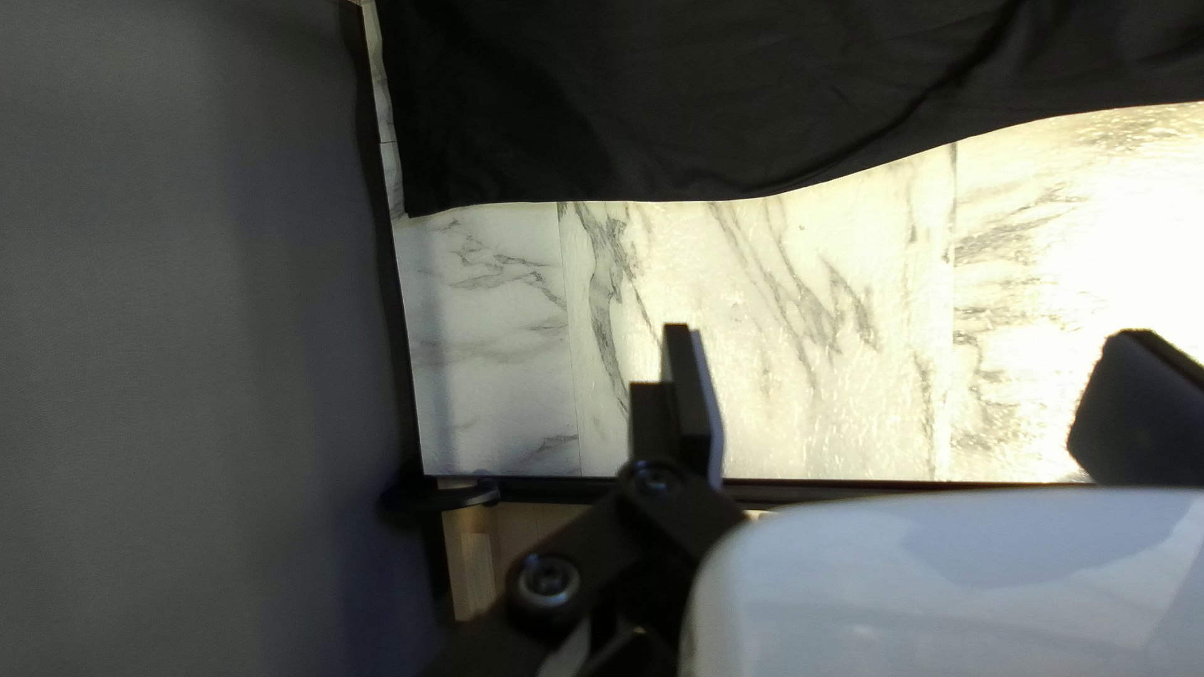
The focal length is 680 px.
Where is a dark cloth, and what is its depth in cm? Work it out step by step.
Location: (604, 99)
Opposite edges: (394, 107), (1108, 107)
Size in the image = 1108 − 394 = 714 px
Real size ≈ 54.0 cm
Depth = focal length × real size ÷ size in the image = 680 × 54.0 ÷ 714 = 51.4 cm
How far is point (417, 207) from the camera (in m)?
0.594
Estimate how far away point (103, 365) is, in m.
0.382
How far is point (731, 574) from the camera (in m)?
0.071
